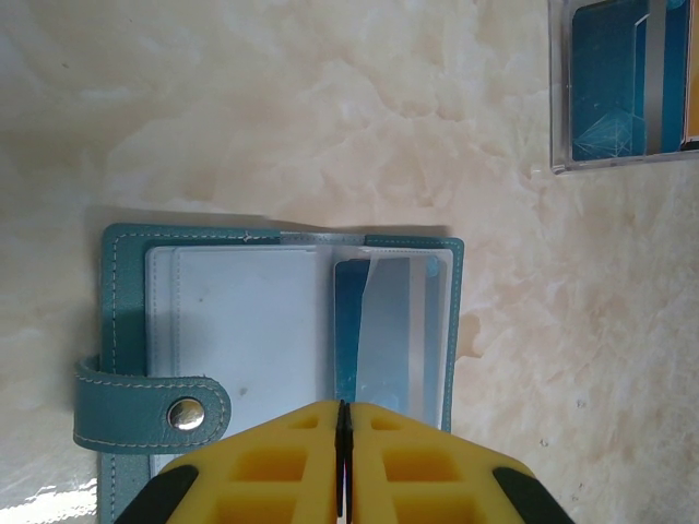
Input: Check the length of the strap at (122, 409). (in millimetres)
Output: 41
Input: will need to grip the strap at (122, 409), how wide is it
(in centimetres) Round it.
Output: 2
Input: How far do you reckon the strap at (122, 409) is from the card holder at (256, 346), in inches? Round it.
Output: 2
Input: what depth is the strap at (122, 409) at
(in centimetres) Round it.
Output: 12
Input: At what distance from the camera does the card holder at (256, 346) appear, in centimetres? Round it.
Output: 15
